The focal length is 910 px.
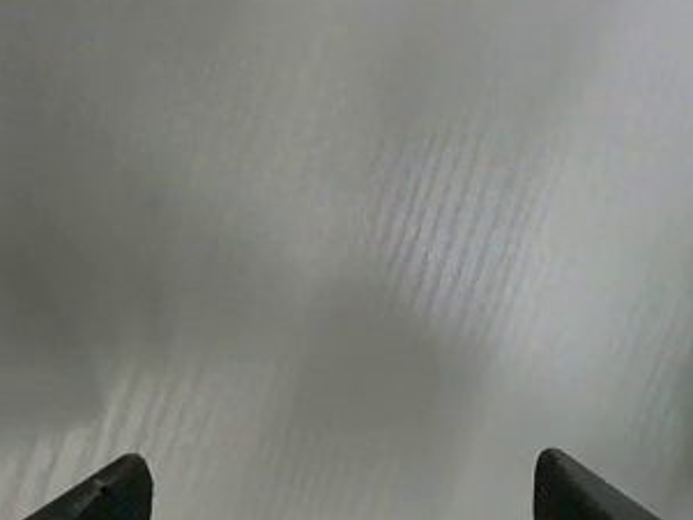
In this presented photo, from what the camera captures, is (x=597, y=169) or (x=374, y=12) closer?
(x=374, y=12)

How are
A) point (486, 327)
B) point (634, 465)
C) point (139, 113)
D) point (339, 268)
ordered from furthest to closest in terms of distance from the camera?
point (634, 465) → point (486, 327) → point (339, 268) → point (139, 113)

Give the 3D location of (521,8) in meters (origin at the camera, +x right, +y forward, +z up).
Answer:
(0.034, 0.181, 0.048)

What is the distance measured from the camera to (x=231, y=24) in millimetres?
154

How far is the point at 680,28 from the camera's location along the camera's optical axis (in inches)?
7.96

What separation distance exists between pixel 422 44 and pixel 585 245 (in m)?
0.064

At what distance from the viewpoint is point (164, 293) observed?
16.1cm

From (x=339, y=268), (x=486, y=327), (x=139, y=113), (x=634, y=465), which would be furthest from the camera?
(x=634, y=465)

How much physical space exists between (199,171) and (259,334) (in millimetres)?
34

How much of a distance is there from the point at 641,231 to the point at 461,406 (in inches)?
2.35

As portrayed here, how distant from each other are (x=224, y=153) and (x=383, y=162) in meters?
0.032

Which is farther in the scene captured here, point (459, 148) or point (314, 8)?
point (459, 148)

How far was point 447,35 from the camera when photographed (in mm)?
175

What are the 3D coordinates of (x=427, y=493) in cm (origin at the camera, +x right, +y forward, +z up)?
(1.9, 20.3, -5.4)

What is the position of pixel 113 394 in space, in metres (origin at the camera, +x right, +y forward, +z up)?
(-0.042, 0.161, -0.024)

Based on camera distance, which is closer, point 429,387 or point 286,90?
point 286,90

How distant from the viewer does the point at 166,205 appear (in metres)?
0.157

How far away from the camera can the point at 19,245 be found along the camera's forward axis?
0.147 m

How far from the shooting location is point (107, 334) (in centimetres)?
15.7

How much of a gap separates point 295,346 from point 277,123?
0.142ft

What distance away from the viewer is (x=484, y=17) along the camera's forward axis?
0.178m

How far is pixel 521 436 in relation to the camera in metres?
0.213
